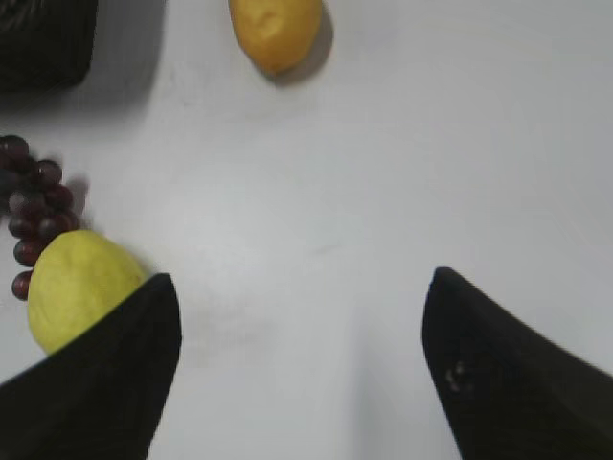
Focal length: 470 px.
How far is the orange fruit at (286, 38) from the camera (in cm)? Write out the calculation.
True span ~ 5.4 cm
Endpoints: (237, 38), (316, 38)
Apparent span = 316 - 237 = 79 px
Depth = focal length * true span / apparent span = 470 * 5.4 / 79 = 32.1 cm
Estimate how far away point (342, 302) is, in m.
0.29
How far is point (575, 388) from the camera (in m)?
0.07
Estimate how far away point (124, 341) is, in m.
0.09
